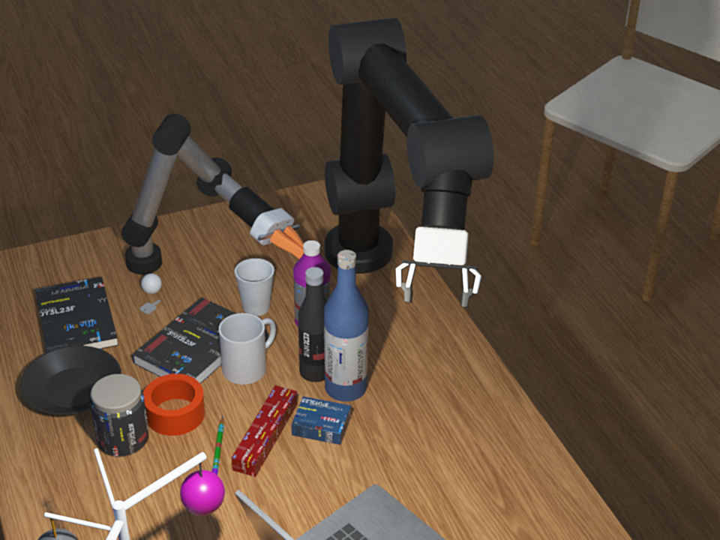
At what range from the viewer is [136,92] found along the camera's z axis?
4.286 meters

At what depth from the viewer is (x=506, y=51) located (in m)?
4.549

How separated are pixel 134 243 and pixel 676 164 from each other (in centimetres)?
146.1

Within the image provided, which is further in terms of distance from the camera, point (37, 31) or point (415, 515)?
point (37, 31)

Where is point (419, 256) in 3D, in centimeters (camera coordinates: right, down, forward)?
(9.7, -2.1, 202.0)

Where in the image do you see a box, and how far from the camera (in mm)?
(264, 431), 2100 mm

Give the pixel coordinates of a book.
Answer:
(76, 315)

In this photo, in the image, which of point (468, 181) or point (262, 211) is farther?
point (262, 211)

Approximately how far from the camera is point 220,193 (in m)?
2.445

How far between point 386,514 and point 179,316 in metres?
0.606

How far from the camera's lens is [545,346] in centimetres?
329.1

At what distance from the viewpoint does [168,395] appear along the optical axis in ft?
7.206

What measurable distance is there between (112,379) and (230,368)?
9.20 inches

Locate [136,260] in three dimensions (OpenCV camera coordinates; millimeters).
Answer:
(-444, -19, 2458)

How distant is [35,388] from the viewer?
220.6cm

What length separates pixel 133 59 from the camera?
175.85 inches

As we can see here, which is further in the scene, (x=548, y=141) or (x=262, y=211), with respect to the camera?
(x=548, y=141)

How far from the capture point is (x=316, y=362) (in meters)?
2.214

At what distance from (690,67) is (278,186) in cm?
164.6
